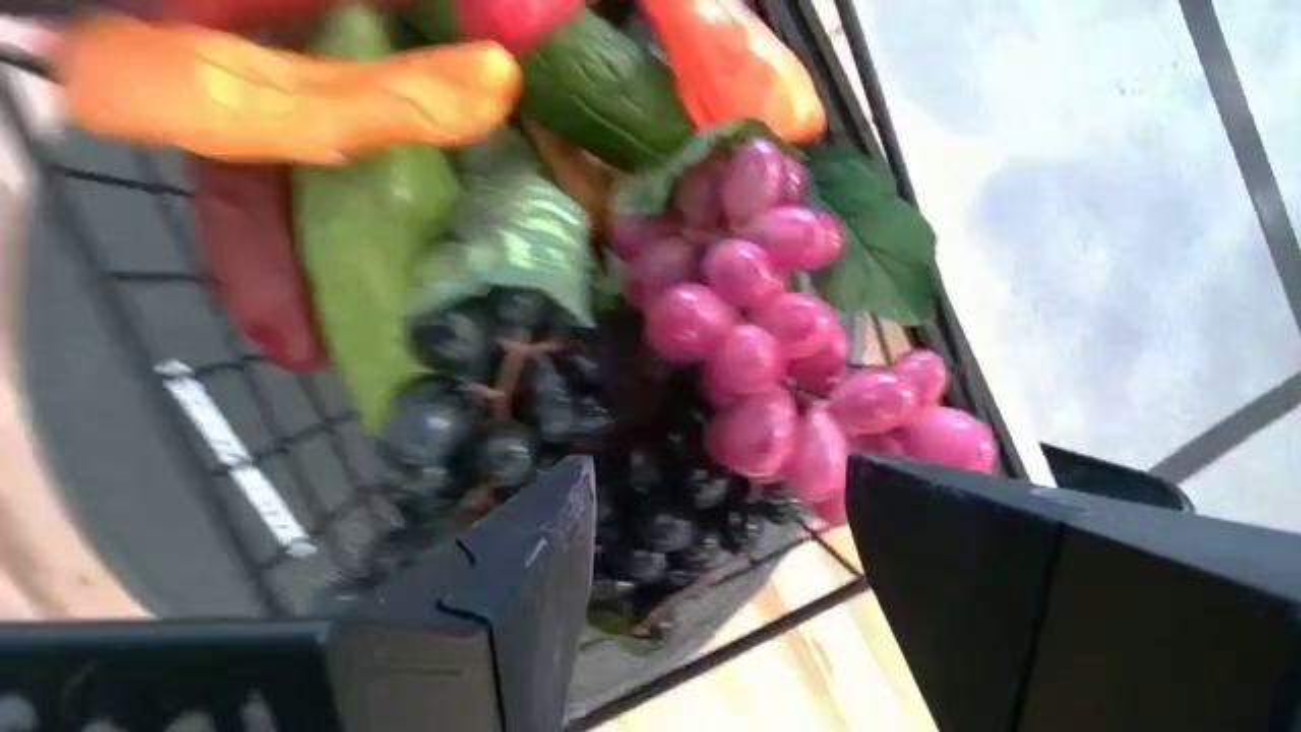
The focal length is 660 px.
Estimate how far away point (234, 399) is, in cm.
28.5
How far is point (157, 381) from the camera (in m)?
0.278
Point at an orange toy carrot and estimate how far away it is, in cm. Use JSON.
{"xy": [742, 80], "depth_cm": 19.9}
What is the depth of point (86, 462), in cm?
27.7
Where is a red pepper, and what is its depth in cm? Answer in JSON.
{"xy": [240, 192], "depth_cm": 19.6}
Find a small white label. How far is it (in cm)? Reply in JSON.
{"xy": [183, 385], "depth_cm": 28.0}
